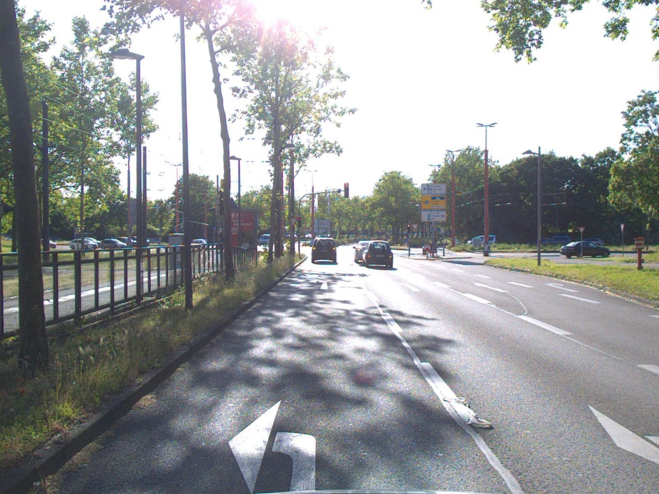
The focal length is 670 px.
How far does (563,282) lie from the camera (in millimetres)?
24878

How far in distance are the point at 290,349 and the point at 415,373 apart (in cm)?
228

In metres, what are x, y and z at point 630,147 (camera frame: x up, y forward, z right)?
(6.67, 46.12, 21.16)

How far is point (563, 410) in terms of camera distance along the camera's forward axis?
623cm

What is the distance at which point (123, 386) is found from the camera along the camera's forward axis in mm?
6186

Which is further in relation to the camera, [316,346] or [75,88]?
[75,88]

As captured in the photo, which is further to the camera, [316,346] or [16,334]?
[316,346]

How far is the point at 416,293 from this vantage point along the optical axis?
19880 mm

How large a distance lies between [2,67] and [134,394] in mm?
3050

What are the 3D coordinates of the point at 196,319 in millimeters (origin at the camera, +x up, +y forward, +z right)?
(-1083, 10546, -2099)

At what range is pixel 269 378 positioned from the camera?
24.3ft

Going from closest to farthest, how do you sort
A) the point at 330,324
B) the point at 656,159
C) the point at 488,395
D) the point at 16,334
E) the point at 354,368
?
1. the point at 488,395
2. the point at 16,334
3. the point at 354,368
4. the point at 330,324
5. the point at 656,159

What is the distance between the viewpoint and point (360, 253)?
148ft

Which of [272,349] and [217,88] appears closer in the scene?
[272,349]

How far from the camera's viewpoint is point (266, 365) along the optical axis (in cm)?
818

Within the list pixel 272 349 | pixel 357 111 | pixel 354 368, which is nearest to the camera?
pixel 354 368

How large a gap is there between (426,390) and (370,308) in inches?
328

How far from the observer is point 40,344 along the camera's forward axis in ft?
20.5

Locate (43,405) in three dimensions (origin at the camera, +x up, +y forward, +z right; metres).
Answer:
(-1.18, 5.25, -2.23)

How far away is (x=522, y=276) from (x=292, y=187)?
25.0 meters

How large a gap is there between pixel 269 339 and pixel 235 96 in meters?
19.2

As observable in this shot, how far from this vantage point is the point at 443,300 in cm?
1784

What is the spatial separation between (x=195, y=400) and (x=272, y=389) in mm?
877
